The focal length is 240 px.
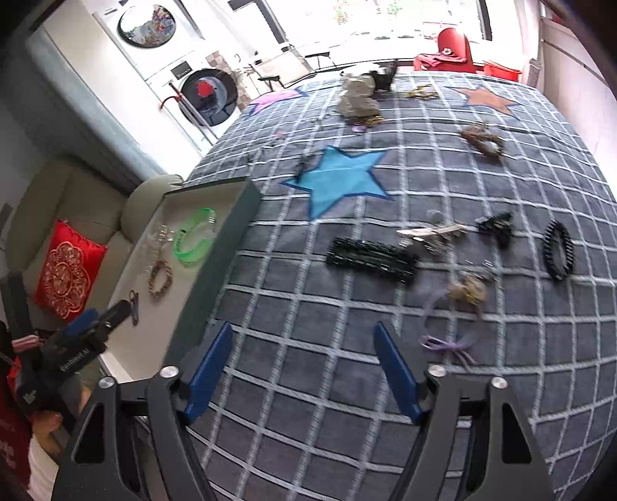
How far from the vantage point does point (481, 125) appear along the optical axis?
0.216 meters

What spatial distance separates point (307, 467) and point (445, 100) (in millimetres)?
503

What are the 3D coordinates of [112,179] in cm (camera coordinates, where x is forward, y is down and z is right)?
(81.6, -40.5, -91.6)

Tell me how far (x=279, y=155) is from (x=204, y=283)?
217 mm

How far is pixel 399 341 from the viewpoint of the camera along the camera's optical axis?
0.296 ft

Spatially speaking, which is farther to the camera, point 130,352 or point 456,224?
point 130,352

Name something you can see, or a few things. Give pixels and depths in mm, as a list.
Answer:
- beige ornament [455, 312]: 146 mm
- silver clip [435, 233]: 177 mm
- blue star [339, 177]: 256 mm
- long black beaded clip [370, 260]: 187 mm
- blue checked cloth [308, 404]: 155 mm
- tray [216, 269]: 232 mm

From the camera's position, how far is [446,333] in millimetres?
143

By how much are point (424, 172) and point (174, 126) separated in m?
1.299

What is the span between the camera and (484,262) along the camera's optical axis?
15.2 cm

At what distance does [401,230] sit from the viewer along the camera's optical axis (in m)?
0.194

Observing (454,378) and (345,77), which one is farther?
(345,77)

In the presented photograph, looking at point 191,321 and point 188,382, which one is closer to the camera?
point 188,382

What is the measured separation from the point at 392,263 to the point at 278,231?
12.3cm

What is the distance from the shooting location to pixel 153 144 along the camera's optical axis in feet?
2.840

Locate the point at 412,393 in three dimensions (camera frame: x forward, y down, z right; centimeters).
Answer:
(6.5, 4.4, 3.7)

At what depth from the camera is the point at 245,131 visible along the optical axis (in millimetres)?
433

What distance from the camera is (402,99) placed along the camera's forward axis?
304 millimetres
